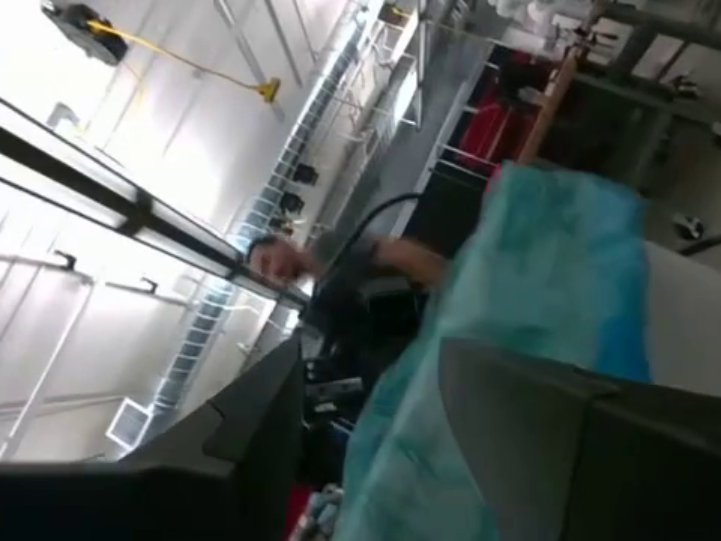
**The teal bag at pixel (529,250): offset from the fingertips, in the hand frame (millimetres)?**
52 to the right, then 10 up, then 46 forward

